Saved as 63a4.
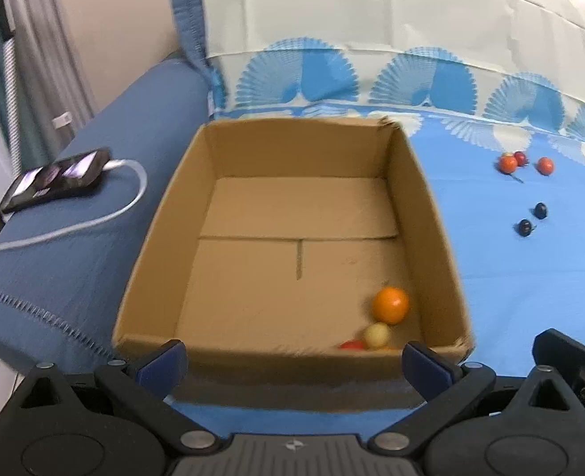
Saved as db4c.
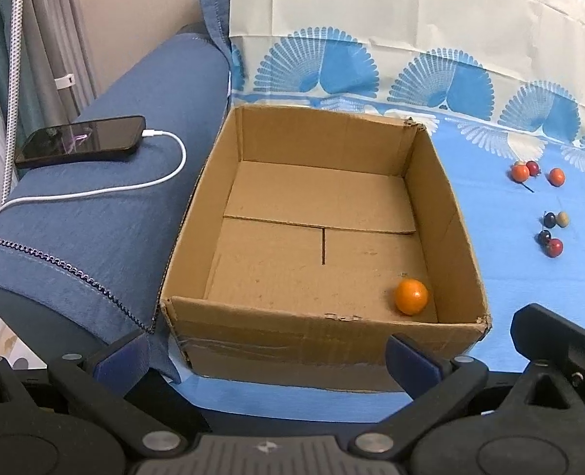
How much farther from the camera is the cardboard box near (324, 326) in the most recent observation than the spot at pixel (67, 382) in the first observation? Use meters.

0.204 metres.

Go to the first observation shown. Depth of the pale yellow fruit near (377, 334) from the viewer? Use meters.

Roughly 0.298 metres.

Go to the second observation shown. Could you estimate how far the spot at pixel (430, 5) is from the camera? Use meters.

Roughly 0.619 metres.

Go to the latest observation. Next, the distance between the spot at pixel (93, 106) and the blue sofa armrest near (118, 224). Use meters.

Roughly 0.252 metres.

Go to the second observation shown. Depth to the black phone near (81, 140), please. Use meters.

Roughly 0.351 metres.

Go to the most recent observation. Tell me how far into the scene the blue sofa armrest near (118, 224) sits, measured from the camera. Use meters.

Roughly 0.318 metres.

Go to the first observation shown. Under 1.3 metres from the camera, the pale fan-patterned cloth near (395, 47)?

Yes.

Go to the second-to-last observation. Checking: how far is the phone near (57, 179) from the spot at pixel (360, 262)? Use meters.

Roughly 0.380 metres.

